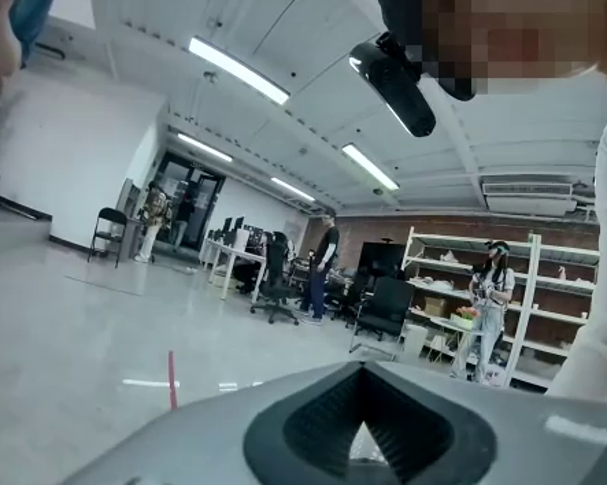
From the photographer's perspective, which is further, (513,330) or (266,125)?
(266,125)

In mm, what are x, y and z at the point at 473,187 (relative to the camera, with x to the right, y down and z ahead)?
(2756, -1014, 2658)

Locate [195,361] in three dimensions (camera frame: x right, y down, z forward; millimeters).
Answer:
(-799, 799, 1314)

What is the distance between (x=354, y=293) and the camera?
398.2 cm

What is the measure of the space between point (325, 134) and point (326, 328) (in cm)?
305.9

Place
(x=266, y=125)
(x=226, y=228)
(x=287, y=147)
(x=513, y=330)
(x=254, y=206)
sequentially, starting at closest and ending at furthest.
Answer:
(x=513, y=330), (x=266, y=125), (x=287, y=147), (x=226, y=228), (x=254, y=206)

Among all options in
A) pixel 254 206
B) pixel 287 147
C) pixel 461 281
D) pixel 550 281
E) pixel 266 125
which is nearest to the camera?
pixel 550 281

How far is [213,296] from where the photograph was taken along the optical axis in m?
3.08

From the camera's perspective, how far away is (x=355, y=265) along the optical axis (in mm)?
4978

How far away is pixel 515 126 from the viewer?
53.22 inches

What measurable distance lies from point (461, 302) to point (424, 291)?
2.375 feet

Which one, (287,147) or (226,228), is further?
(226,228)

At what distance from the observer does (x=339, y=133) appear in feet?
10.03

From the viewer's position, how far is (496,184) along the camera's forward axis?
2.09 metres

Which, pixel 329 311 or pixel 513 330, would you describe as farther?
pixel 329 311

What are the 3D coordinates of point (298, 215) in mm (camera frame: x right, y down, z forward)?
(-179, -822, 6458)

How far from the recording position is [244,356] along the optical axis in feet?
5.18

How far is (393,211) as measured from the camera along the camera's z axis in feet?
14.71

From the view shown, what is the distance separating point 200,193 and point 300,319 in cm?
488.1

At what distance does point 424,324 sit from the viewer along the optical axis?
9.640 feet

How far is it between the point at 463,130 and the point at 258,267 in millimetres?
3754

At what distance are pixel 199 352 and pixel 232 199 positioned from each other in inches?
200.45

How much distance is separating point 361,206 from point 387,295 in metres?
3.48
